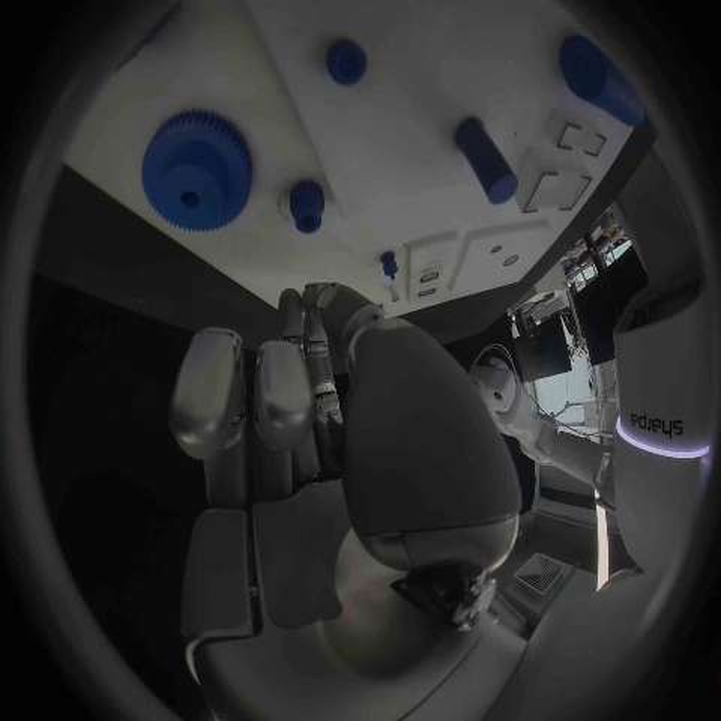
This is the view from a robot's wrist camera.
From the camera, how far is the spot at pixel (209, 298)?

About 17.6 centimetres.

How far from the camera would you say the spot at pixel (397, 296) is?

Roughly 23.8 centimetres from the viewpoint.

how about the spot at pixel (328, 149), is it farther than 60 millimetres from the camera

yes

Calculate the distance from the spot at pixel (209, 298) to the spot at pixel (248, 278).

That's roughly 5.7 centimetres.

